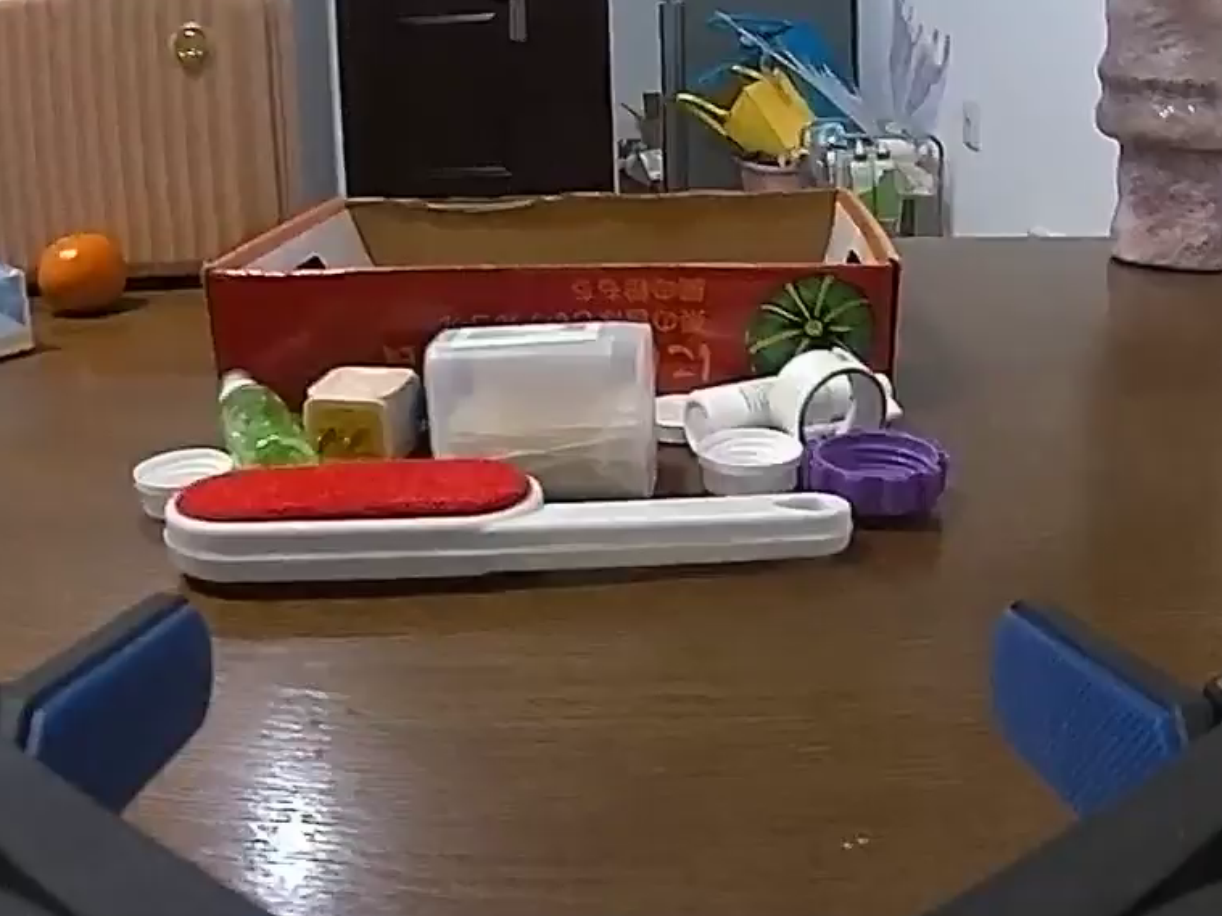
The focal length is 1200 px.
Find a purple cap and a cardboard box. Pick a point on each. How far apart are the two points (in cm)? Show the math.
Purple cap: at (892, 474), depth ≈ 42.3 cm
Cardboard box: at (741, 285), depth ≈ 53.5 cm
Gap across the image ≈ 8.3 cm
Depth gap = 53.5 - 42.3 = 11.2 cm
Total distance = √(gap across the image² + depth gap²) = √(8.3² + 11.2²) = 13.9 cm
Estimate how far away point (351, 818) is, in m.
0.269
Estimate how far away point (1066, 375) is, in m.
0.588
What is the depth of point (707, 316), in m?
0.541
